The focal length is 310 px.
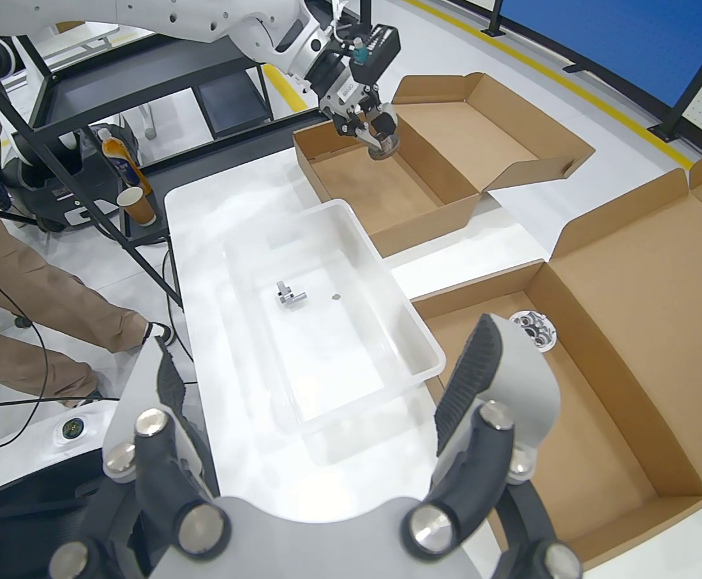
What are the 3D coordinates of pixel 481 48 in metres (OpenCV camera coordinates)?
(0.866, -1.596, 2.050)

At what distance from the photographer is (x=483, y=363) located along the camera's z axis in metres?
0.087

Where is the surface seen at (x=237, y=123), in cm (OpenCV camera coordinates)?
(-55.9, -80.3, 146.6)

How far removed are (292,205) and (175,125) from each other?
5.496 ft

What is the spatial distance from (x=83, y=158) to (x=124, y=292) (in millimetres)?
526

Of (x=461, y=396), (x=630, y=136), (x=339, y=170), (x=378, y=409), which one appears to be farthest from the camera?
(x=630, y=136)

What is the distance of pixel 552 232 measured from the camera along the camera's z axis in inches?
49.86

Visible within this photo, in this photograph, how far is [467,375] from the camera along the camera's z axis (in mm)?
92

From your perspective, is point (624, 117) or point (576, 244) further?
point (624, 117)

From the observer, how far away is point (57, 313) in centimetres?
79.6

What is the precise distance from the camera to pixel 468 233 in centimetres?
54.6

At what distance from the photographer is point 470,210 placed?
0.525 metres

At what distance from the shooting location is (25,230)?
1.392m

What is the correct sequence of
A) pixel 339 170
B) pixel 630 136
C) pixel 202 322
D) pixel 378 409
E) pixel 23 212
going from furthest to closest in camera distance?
pixel 630 136 > pixel 23 212 > pixel 339 170 > pixel 202 322 > pixel 378 409

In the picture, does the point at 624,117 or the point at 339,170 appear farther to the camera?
the point at 624,117

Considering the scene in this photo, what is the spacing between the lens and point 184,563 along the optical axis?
0.161 feet

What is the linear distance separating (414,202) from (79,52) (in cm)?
167.8

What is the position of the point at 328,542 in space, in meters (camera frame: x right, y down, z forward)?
(-0.004, 0.047, 0.053)

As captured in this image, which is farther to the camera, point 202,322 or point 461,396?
point 202,322

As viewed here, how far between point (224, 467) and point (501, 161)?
681 mm

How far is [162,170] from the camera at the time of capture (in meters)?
0.986

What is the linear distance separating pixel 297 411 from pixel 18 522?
2.198ft

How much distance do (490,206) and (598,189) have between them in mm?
1188
